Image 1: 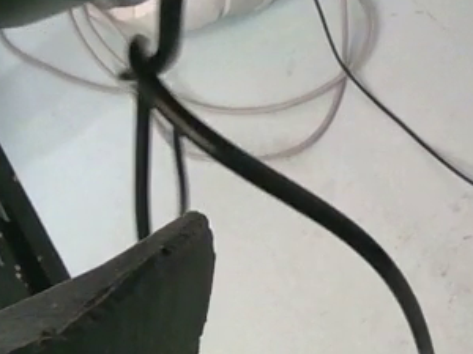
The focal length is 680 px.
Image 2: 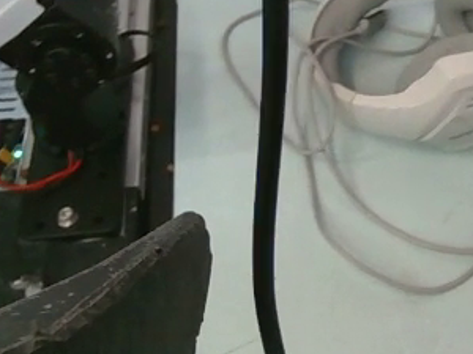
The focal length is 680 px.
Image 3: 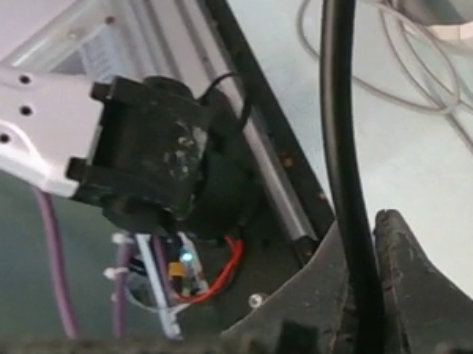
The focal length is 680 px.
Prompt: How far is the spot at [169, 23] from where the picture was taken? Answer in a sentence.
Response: In this image, the depth of the spot at [169, 23] is roughly 64.1 cm.

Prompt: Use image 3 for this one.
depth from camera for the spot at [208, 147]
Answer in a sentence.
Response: Relative to the camera, the spot at [208, 147] sits at a depth of 47.4 cm.

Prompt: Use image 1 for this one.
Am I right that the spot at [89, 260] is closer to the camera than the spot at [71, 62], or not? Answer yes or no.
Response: Yes.

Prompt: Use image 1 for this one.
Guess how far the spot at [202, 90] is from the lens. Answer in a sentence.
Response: The distance between the camera and the spot at [202, 90] comes out to 51.8 cm.

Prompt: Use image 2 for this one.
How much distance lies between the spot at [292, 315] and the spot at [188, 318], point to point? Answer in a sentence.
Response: The 3D distance between the spot at [292, 315] and the spot at [188, 318] comes to 34.7 cm.

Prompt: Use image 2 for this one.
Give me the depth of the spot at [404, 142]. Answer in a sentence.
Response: The camera is separated from the spot at [404, 142] by 54.6 cm.

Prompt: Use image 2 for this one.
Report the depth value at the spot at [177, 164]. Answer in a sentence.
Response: The range from the camera to the spot at [177, 164] is 55.6 cm.

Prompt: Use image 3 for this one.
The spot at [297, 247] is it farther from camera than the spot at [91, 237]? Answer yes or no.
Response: No.

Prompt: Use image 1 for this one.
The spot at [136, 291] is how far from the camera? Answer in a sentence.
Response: Measured from the camera, the spot at [136, 291] is 10.3 cm away.

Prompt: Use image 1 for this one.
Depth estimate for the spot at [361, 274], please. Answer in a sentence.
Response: Looking through the camera, the spot at [361, 274] is about 42.0 cm away.

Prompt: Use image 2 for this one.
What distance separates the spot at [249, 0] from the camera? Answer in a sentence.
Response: The camera is separated from the spot at [249, 0] by 65.9 cm.

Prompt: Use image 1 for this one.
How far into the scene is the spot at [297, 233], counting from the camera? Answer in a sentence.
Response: The z-distance from the camera to the spot at [297, 233] is 44.6 cm.

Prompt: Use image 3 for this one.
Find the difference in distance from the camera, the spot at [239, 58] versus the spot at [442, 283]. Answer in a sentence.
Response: Taking the spot at [442, 283] as the reference, the spot at [239, 58] is farther away by 50.2 cm.

